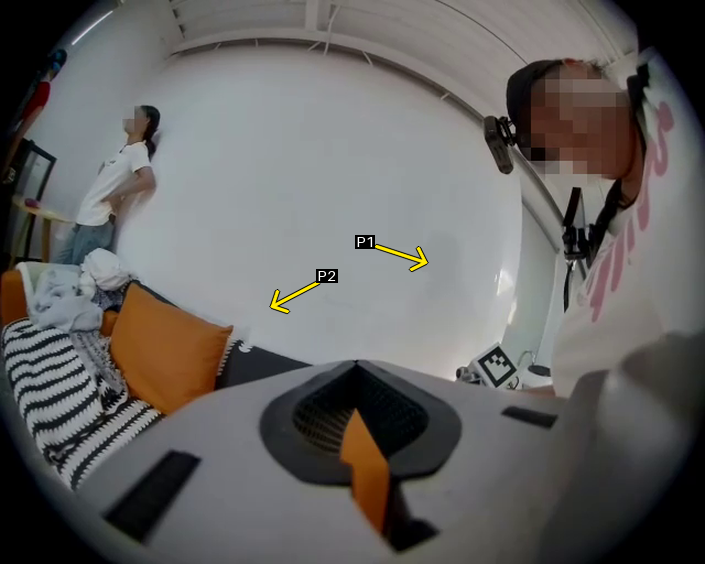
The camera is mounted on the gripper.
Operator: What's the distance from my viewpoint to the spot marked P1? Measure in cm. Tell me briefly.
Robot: Roughly 72.4 centimetres.
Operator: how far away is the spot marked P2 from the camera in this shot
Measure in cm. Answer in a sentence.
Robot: That's 59.0 centimetres.
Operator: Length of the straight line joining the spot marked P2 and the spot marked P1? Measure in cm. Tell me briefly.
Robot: About 67.5 centimetres apart.
